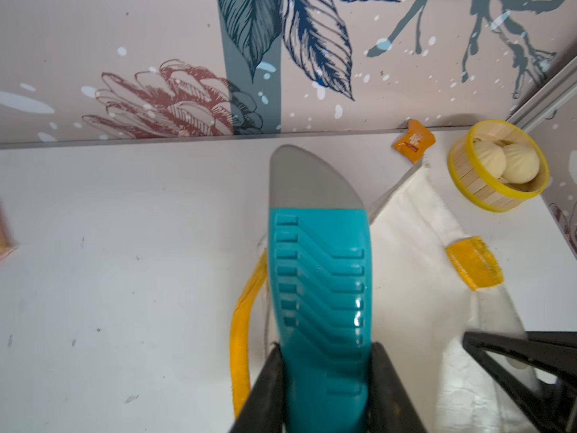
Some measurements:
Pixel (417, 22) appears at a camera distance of 15.1 inches.
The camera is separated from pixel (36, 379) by 13.1 inches.
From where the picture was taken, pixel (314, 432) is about 3.0 inches away.
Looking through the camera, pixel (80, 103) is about 16.9 inches away.
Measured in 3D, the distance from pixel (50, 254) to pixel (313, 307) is 17.1 inches.
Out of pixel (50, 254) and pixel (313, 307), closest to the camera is pixel (313, 307).
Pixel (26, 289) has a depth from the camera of 14.4 inches.
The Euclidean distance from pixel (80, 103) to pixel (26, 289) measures 9.7 inches.
